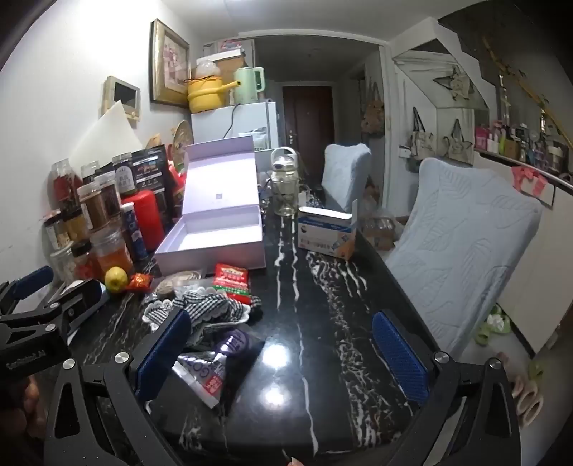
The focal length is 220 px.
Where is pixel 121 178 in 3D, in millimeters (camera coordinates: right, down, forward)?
(-409, -167, 437)

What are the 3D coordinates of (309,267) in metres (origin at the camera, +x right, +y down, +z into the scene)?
(0.053, 0.045, 0.420)

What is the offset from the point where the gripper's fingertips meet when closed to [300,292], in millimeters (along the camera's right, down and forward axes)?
(29, 43, 231)

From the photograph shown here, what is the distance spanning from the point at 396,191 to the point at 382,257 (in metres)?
0.786

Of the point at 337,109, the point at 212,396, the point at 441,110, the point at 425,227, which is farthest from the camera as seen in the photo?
the point at 337,109

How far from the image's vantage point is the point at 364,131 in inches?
86.02

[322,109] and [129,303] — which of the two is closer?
[129,303]

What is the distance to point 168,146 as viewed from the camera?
99.0 centimetres

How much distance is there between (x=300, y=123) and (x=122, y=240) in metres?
3.955

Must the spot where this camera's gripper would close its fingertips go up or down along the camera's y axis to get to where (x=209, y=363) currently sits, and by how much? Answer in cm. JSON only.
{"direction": "down", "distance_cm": 8.2}

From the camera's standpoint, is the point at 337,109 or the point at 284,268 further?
the point at 337,109

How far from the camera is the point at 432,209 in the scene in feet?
1.762

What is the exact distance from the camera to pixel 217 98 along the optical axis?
3.425 feet

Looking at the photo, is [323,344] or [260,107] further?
[260,107]

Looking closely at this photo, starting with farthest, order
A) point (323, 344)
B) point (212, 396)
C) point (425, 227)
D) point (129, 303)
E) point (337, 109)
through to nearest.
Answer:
1. point (337, 109)
2. point (425, 227)
3. point (129, 303)
4. point (323, 344)
5. point (212, 396)

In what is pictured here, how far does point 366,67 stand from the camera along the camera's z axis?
1.853 metres

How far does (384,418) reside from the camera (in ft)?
0.512

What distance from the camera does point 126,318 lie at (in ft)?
0.995

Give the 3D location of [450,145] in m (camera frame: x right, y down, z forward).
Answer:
(1.838, -1.077, 1.709)

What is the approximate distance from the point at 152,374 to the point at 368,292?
13.42 inches

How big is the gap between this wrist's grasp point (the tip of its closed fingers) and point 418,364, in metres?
0.084

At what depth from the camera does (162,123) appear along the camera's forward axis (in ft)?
2.934

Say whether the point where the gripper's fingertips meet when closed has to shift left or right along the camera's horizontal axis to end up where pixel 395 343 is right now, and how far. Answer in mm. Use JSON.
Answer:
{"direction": "right", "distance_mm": 49}

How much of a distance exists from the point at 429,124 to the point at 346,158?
1.701 meters

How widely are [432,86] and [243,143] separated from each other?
7.579 feet

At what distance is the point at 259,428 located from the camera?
0.165 metres

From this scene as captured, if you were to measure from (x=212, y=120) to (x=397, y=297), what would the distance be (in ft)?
4.207
